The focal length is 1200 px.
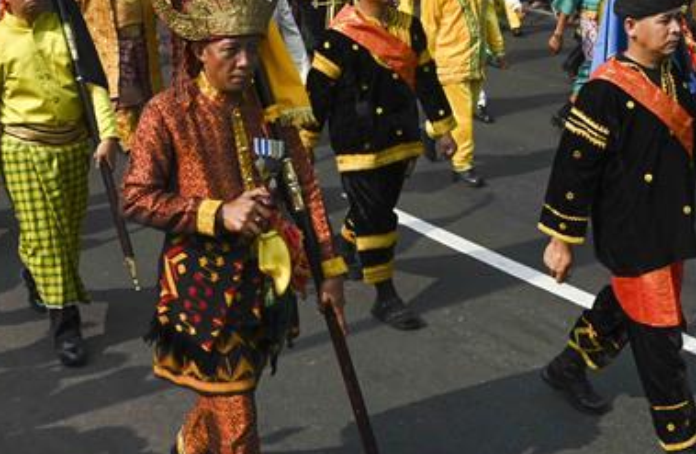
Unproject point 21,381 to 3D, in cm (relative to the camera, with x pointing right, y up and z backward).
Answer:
(-155, -72, -598)

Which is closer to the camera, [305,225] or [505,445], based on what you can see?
[305,225]

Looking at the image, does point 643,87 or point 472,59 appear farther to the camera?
point 472,59

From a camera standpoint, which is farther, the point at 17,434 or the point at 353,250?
the point at 353,250

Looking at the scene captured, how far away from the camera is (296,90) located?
4992mm

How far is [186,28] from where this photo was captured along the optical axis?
393cm

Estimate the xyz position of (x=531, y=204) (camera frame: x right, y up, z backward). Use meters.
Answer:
(1.33, 0.16, -8.68)

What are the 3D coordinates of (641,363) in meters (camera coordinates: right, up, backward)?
(1.16, -0.53, -4.73)

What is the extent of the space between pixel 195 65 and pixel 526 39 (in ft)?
40.1

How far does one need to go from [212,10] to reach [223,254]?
31.7 inches

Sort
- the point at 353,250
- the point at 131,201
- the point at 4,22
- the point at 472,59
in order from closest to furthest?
the point at 131,201 → the point at 4,22 → the point at 353,250 → the point at 472,59

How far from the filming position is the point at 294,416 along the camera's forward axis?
548 cm

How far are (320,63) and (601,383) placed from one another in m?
2.28

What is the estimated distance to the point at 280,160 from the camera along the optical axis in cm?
407

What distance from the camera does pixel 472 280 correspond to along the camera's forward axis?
7.18 m

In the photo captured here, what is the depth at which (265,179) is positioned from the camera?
4.14m

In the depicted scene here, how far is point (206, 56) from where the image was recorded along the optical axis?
4.02 meters

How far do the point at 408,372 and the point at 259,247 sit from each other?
206 cm

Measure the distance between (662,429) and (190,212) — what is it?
207cm

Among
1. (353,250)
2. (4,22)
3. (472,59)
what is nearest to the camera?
(4,22)

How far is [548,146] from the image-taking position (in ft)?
34.2

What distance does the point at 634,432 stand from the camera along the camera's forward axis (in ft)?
17.1

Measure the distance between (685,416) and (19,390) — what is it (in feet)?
10.1
